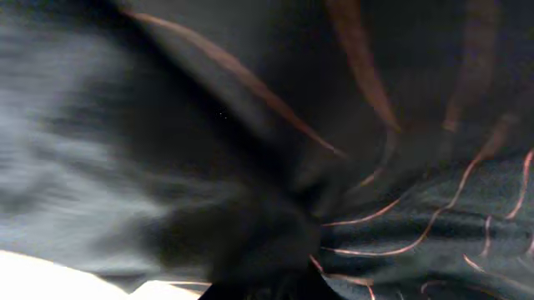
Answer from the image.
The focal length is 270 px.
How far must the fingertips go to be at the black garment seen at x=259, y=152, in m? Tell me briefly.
The separation between the fingertips and the black garment seen at x=259, y=152 measures 0.04m.
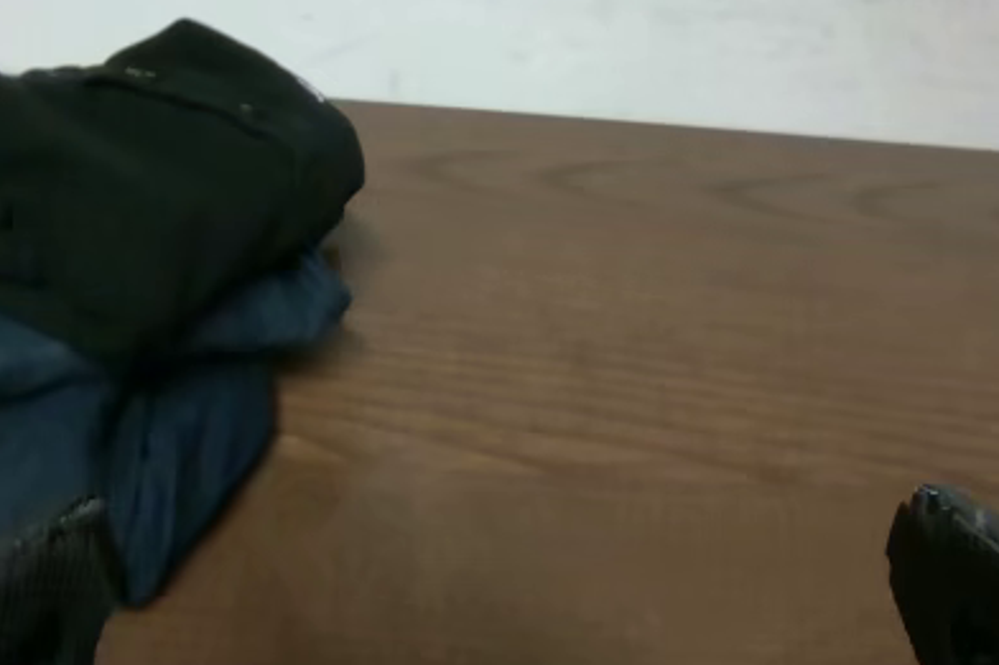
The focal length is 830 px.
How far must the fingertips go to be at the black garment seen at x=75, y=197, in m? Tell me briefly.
The separation between the fingertips and the black garment seen at x=75, y=197 measures 0.22m.
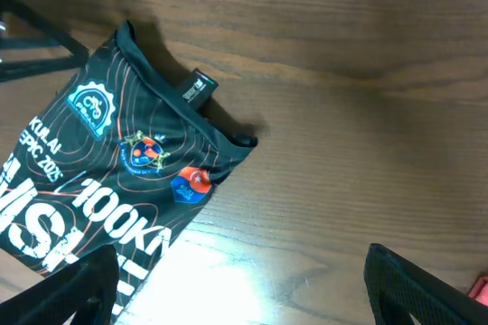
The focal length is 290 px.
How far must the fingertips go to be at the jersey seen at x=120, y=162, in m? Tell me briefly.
The separation between the fingertips and the jersey seen at x=120, y=162 measures 0.21m.
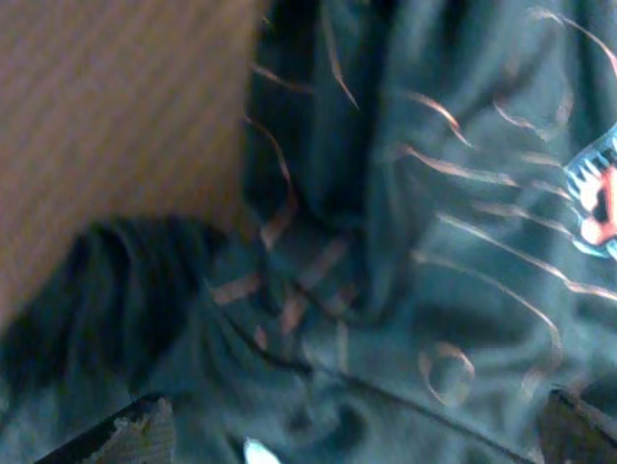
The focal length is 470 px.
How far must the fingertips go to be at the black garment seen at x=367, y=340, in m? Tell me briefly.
The separation between the fingertips and the black garment seen at x=367, y=340 measures 0.04m.
